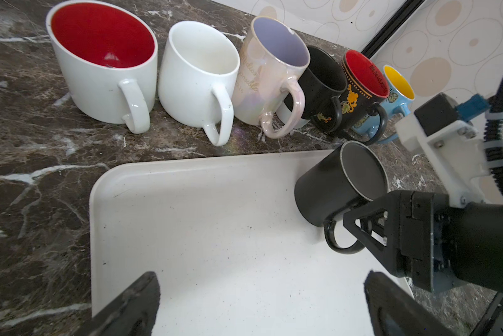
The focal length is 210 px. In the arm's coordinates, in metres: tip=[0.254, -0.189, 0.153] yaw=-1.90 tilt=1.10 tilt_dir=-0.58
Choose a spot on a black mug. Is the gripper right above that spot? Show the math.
Black mug: at (347, 179)
Going straight down, the gripper lands at: (197, 300)
Offset right in the picture: about 0.126 m
Offset up in the picture: about 0.104 m
Picture right, in the arm's axes = (cos(yaw), sin(yaw)) = (cos(-1.90), sin(-1.90)) = (-0.323, -0.946)
Picture up, in the arm's axes = (-sin(yaw), cos(yaw)) = (0.946, -0.323)
Move = offset right * picture right + offset up * picture up = 0.126 * (-0.323, -0.946) + 0.104 * (0.946, -0.323) = (0.058, -0.153) m
Goal = tip + move = (0.254, -0.189) + (0.058, -0.153) = (0.312, -0.342) m
Distance to move = sqrt(0.058^2 + (-0.153)^2) = 0.164 m
Lined up (within 0.02 m)? 0.164 >= 0.02, so no
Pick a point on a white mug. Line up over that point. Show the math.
White mug: at (105, 46)
Going straight down, the gripper lands at: (197, 300)
Offset right in the picture: about -0.148 m
Offset up in the picture: about 0.225 m
Picture right, in the arm's axes = (cos(yaw), sin(yaw)) = (cos(-1.90), sin(-1.90)) = (-0.323, -0.946)
Picture up, in the arm's axes = (-sin(yaw), cos(yaw)) = (0.946, -0.323)
Move = offset right * picture right + offset up * picture up = -0.148 * (-0.323, -0.946) + 0.225 * (0.946, -0.323) = (0.261, 0.067) m
Goal = tip + move = (0.254, -0.189) + (0.261, 0.067) = (0.515, -0.122) m
Distance to move = sqrt(0.261^2 + 0.067^2) = 0.269 m
Lined up before moving (within 0.02 m)? 0.269 >= 0.02, so no
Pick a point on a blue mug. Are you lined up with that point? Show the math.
Blue mug: at (401, 96)
Going straight down, the gripper lands at: (197, 300)
Offset right in the picture: about 0.298 m
Offset up in the picture: about 0.299 m
Picture right, in the arm's axes = (cos(yaw), sin(yaw)) = (cos(-1.90), sin(-1.90)) = (-0.323, -0.946)
Picture up, in the arm's axes = (-sin(yaw), cos(yaw)) = (0.946, -0.323)
Move = offset right * picture right + offset up * picture up = 0.298 * (-0.323, -0.946) + 0.299 * (0.946, -0.323) = (0.187, -0.378) m
Goal = tip + move = (0.254, -0.189) + (0.187, -0.378) = (0.441, -0.567) m
Distance to move = sqrt(0.187^2 + (-0.378)^2) = 0.422 m
Lined up (within 0.02 m)? 0.422 >= 0.02, so no
